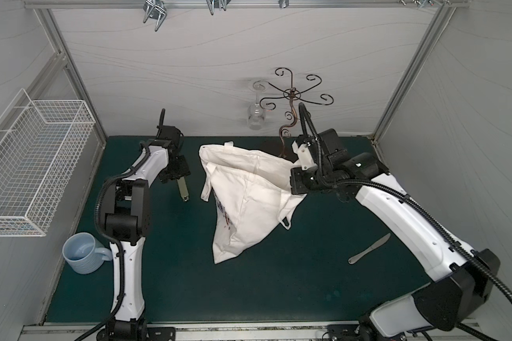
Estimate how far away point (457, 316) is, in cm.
42.2
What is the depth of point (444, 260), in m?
0.428
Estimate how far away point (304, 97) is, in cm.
92.1
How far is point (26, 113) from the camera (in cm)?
75.5
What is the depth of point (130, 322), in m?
0.646
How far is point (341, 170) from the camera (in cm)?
54.1
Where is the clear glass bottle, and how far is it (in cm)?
(256, 120), 102.7 cm
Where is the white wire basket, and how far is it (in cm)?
(11, 185), 69.0 cm
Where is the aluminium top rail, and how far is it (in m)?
(28, 0), 0.790 m
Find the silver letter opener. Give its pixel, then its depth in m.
(351, 260), 0.898 m
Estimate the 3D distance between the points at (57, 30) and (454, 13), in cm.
120.5
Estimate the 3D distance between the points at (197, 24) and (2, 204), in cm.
72.2
